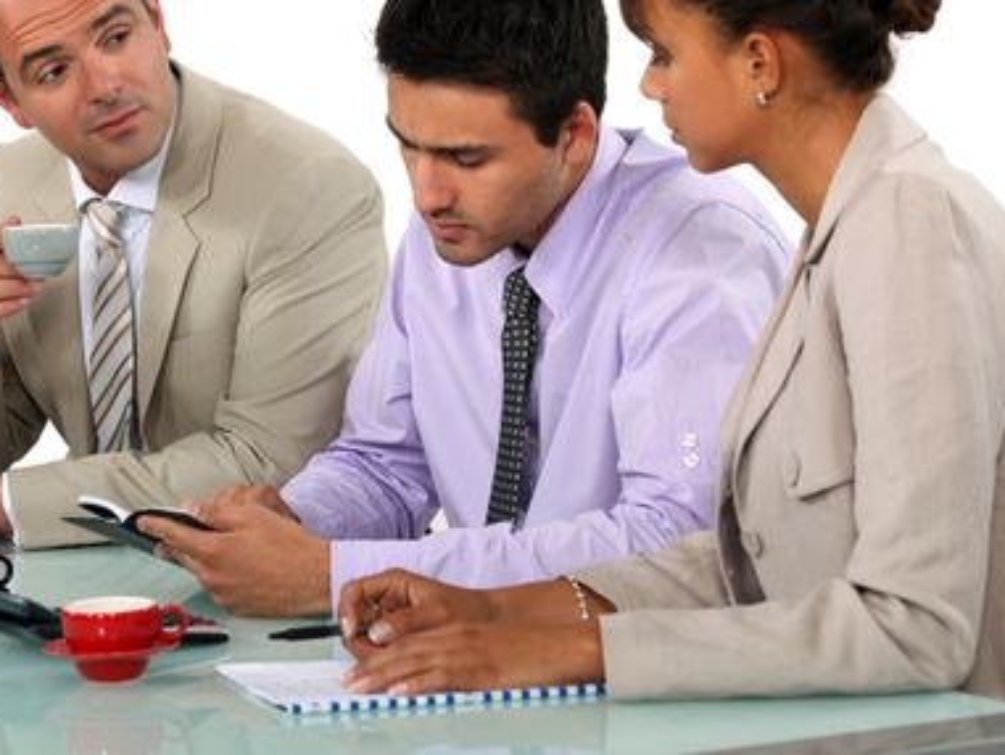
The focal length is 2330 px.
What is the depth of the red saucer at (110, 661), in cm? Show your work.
Endpoints: (43, 644), (175, 646)
Physical size ~ 13.0 cm
Apparent size = sqrt((175 - 43)**2 + (646 - 644)**2) = 132 px
Depth = focal length * physical size / apparent size = 2330 * 13.0 / 132 = 229.5 cm
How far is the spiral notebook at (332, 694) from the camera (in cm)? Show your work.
Endpoints: (235, 687), (603, 689)
Physical size ~ 33.8 cm
Apparent size = sqrt((603 - 235)**2 + (689 - 687)**2) = 368 px
Depth = focal length * physical size / apparent size = 2330 * 33.8 / 368 = 214.0 cm
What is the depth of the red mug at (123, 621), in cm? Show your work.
Endpoints: (60, 627), (188, 621)
Physical size ~ 12.6 cm
Apparent size = sqrt((188 - 60)**2 + (627 - 621)**2) = 128 px
Depth = focal length * physical size / apparent size = 2330 * 12.6 / 128 = 229.4 cm
